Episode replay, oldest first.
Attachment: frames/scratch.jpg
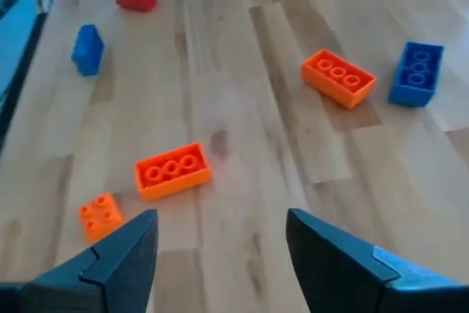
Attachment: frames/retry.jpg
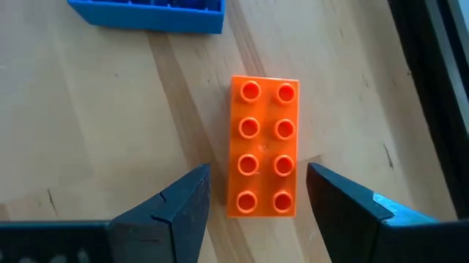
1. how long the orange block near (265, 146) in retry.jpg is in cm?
6 centimetres
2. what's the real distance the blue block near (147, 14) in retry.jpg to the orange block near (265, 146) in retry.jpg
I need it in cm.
8 centimetres
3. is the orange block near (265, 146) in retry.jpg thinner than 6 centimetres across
yes
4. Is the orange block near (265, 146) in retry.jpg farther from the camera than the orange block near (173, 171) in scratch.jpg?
no
